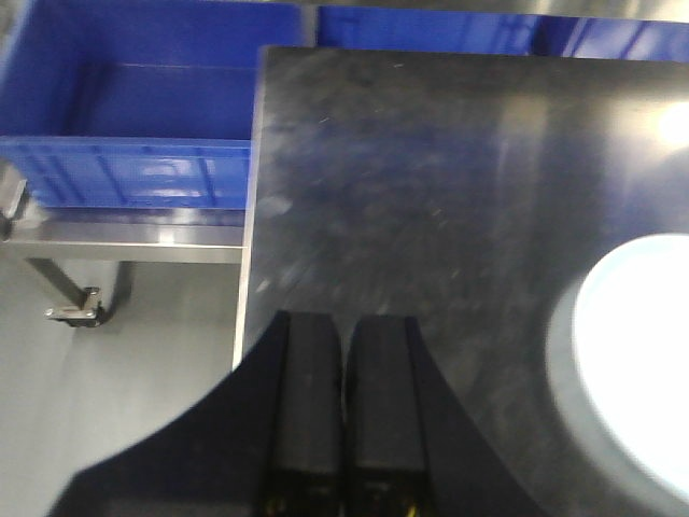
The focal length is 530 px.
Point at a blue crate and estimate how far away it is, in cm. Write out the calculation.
Pixel: (348, 27)
Endpoints: (319, 26), (532, 34)
Size in the image = sqrt((532 - 319)**2 + (34 - 26)**2) = 213 px
Real size ~ 37.9 cm
Distance from the camera = focal length * real size / size in the image = 530 * 37.9 / 213 = 94.3 cm
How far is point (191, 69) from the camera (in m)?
1.022
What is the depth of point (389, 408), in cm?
8.7
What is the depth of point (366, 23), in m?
0.939
